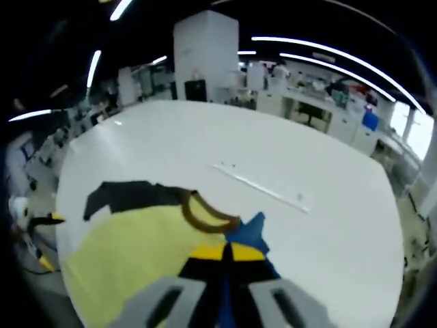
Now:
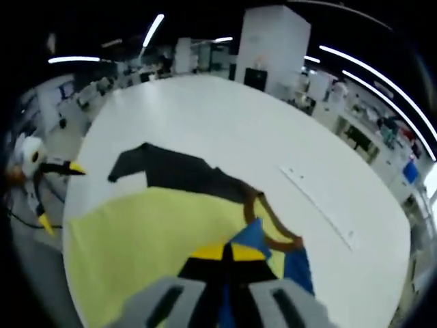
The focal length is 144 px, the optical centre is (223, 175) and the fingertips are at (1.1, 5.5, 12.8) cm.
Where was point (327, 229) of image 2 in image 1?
[271, 202]
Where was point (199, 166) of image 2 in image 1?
[144, 187]
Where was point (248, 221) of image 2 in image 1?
[187, 216]
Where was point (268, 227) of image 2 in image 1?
[204, 216]
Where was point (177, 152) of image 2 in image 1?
[128, 181]
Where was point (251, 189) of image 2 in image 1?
[185, 191]
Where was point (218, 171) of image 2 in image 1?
[158, 185]
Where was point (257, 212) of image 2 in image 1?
[193, 208]
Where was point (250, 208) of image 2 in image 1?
[186, 206]
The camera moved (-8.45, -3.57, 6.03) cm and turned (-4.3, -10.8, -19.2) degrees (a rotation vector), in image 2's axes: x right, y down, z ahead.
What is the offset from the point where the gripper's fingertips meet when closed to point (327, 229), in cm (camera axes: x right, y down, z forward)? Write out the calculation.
Same point in image 1: (271, 202)
Lens distortion: too large to triangulate
Depth ≈ 23.5 cm
Right of the camera ≈ 22.5 cm
Down from the camera ≈ 11.9 cm
From the fingertips = (right, down, depth) − fingertips = (22.5, 11.9, 23.5) − (1.1, 5.5, 12.8) = (21.4, 6.4, 10.7) cm
Would the fingertips close on that exact spot? no
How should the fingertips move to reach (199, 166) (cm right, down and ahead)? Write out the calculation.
Same point in image 1: (144, 187)
Lens distortion: too large to triangulate
Depth ≈ 31.1 cm
Right of the camera ≈ -5.4 cm
Down from the camera ≈ -2.0 cm
From the fingertips = (right, down, depth) − fingertips = (-5.4, -2.0, 31.1) − (1.1, 5.5, 12.8) = (-6.5, -7.5, 18.3) cm
Would the fingertips close on that exact spot? no
